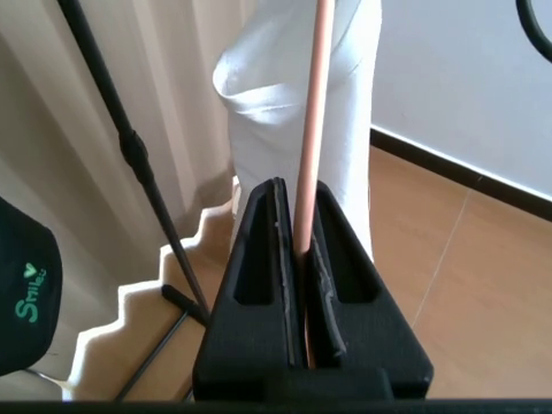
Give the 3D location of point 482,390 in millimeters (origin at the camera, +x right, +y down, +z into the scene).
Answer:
(602, 537, 1117)

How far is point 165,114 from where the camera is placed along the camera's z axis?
0.967 meters

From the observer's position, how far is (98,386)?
1.100 metres

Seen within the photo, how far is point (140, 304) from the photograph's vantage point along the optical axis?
1.251 m

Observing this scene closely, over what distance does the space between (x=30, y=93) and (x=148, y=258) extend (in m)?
0.720

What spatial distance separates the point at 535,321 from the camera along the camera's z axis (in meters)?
1.237

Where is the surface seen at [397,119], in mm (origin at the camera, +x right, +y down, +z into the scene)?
(481, -350, 1520)

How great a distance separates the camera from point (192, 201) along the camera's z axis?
1.308 meters

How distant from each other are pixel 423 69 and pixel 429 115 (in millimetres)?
185

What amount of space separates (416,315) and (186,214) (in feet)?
2.753

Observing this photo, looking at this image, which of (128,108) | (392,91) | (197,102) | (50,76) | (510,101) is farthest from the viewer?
(392,91)

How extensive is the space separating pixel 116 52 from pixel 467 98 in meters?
1.123

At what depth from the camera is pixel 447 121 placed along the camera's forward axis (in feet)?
4.619

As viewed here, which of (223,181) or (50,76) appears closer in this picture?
(50,76)

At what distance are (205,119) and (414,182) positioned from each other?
2.928 feet

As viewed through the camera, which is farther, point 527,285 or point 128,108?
point 527,285

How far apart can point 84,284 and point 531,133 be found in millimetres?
1455

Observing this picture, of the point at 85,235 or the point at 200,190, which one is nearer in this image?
the point at 85,235

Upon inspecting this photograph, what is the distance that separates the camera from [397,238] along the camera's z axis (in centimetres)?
140.1

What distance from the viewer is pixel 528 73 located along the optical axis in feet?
3.784

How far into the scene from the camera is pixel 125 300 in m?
1.256

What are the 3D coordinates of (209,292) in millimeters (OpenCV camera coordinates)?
(-227, 293, 1285)

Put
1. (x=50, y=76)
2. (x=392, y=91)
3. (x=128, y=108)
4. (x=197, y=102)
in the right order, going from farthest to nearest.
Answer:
1. (x=392, y=91)
2. (x=197, y=102)
3. (x=128, y=108)
4. (x=50, y=76)
